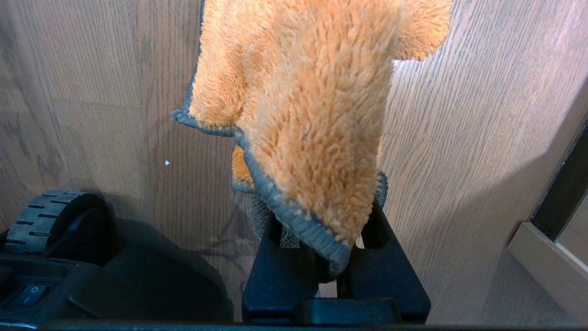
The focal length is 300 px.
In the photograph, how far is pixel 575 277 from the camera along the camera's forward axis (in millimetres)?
393

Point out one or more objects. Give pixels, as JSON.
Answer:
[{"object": "cloth", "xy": [303, 115]}]

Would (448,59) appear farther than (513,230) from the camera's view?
No

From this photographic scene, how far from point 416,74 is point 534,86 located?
0.500 ft

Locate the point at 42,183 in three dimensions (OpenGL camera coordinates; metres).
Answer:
(-0.415, -0.022, -0.479)

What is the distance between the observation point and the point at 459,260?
1.652 ft

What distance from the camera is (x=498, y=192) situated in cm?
44.2

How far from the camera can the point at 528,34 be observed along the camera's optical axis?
1.131 feet

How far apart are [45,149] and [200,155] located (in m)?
0.245

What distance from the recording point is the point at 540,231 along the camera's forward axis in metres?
0.445

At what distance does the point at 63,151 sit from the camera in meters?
0.452

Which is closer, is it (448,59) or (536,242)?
(448,59)

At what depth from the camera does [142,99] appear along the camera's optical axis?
40.9 centimetres

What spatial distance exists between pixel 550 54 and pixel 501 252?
0.313 metres

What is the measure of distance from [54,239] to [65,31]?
269mm

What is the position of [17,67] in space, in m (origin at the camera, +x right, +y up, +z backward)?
(-0.380, 0.139, -0.399)

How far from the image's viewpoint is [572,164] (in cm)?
40.6
